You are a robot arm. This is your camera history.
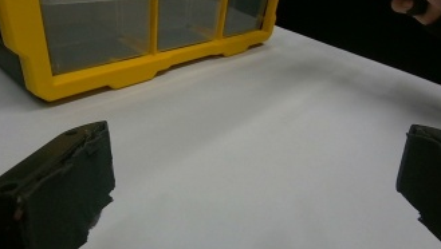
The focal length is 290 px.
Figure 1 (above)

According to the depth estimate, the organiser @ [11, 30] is 22cm from the camera.
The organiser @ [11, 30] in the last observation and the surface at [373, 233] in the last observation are 31cm apart.
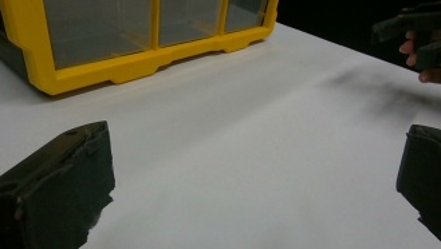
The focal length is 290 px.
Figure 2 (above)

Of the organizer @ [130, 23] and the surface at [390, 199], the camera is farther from the organizer @ [130, 23].
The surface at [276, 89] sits 37cm from the camera.
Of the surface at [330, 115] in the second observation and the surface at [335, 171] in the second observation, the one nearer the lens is the surface at [335, 171] in the second observation.
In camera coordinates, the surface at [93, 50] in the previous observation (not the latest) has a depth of 29cm.
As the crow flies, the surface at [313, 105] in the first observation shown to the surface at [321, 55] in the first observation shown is 20cm.
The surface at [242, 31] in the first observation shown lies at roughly 47cm from the camera.
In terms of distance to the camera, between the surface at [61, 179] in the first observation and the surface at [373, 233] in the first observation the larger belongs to the surface at [373, 233] in the first observation.
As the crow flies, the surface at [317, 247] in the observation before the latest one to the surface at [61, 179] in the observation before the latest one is 17cm.
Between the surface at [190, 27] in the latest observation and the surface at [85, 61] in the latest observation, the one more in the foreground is the surface at [85, 61] in the latest observation.
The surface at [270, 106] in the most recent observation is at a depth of 33cm.
